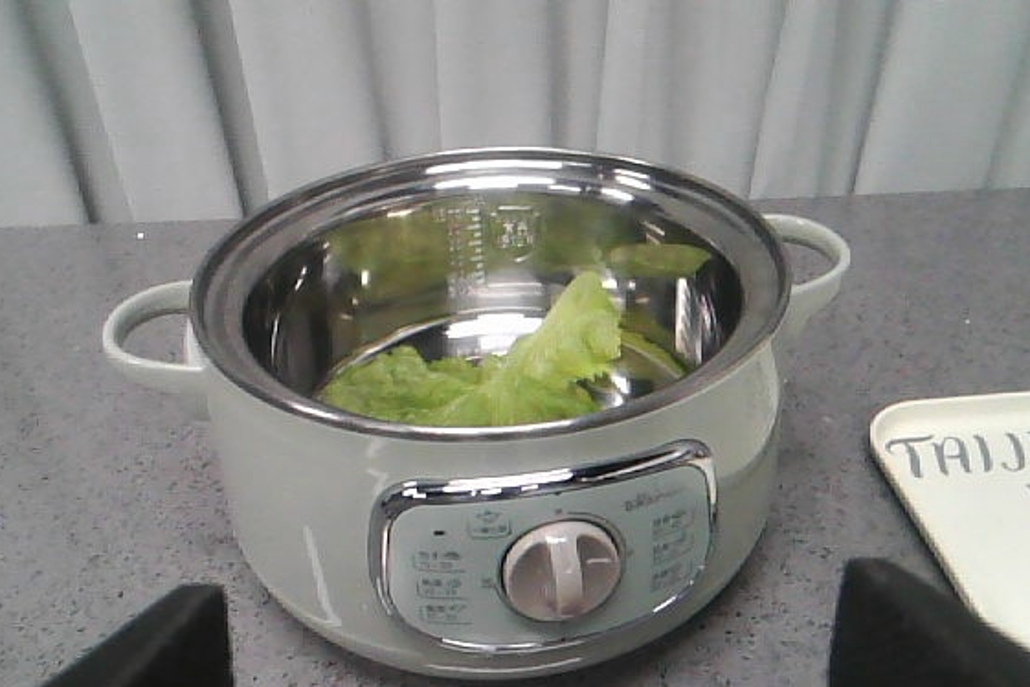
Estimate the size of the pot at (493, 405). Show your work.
True size ≈ 27.1 cm
Edges: (144, 292), (772, 496)
Size in pixels = √((772 − 144)² + (496 − 292)²) = 660 px
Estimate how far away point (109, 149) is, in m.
0.720
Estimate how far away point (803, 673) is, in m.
0.363
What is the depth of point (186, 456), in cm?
48.8
